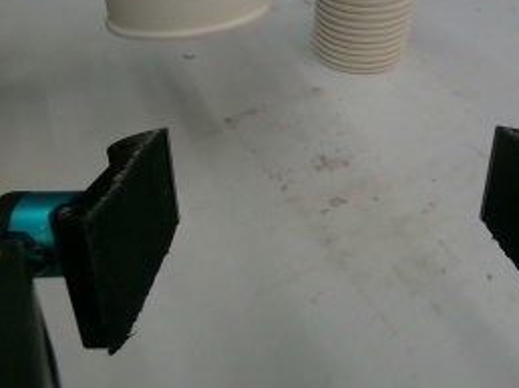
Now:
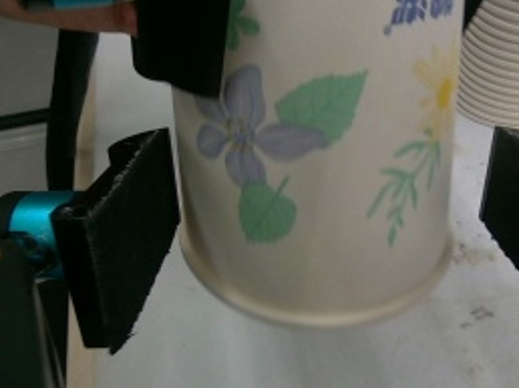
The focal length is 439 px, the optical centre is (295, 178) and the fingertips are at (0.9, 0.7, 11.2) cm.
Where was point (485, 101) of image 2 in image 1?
[336, 48]
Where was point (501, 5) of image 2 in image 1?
out of view
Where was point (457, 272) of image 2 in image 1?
[319, 177]
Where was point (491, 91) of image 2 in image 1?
[338, 38]
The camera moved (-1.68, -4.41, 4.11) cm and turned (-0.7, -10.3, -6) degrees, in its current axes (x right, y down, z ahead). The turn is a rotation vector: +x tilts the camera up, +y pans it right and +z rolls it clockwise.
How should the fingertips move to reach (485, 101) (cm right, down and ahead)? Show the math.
Match in image 1: (336, 48)
Lens distortion: small
Without the rotation = (336, 48) rotated by (0.7, 10.3, 6) degrees = (433, 47)
Disparity in y = 47 - 101 = -54 px
Pixels from centre = 47 - 178 = -131 px
Depth = (focal length · move down - pixels from centre · move ahead) / disparity = (439 · (-4.41) - (-131) · 4.11) / (-54) = (-1935.99 - (-538.41)) / (-54) = -1397.58 / (-54) = 25.9 cm
Right of the camera = (x - centre x) · depth / focal length = (485 - 295) · 25.9 / 439 = 11.2 cm
Down from the camera = (y - centre y) · depth / focal length = (101 - 178) · 25.9 / 439 = -4.5 cm
Offset = (right, down, depth) - fingertips = (11.2, -4.5, 25.9) - (0.9, 0.7, 11.2) = (10.3, -5.2, 14.7) cm
Between the fingers? no
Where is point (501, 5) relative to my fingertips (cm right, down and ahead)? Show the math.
Match in image 1: out of view, so can't triangulate
Depth ≈ 22.7 cm
Right of the camera ≈ 10.8 cm
Down from the camera ≈ -9.1 cm
Offset = (right, down, depth) - fingertips = (10.8, -9.1, 22.7) - (0.9, 0.7, 11.2) = (9.9, -9.8, 11.5) cm
Between the fingers? no
